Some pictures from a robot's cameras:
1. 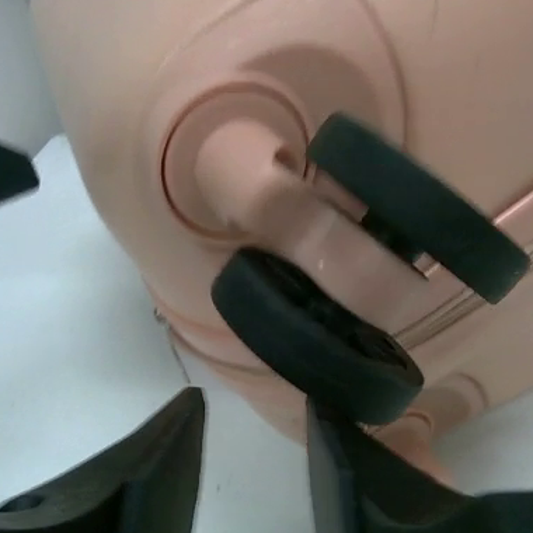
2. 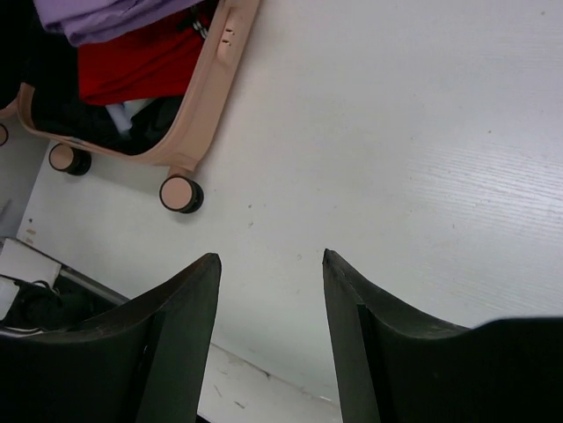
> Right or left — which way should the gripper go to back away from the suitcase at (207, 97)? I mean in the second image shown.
Right
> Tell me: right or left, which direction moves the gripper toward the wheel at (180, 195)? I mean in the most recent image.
Left
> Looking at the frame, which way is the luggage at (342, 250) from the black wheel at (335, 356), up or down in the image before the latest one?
Up
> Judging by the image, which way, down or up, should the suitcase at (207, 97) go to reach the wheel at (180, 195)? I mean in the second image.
Down
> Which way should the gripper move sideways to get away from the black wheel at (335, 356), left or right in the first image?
Left
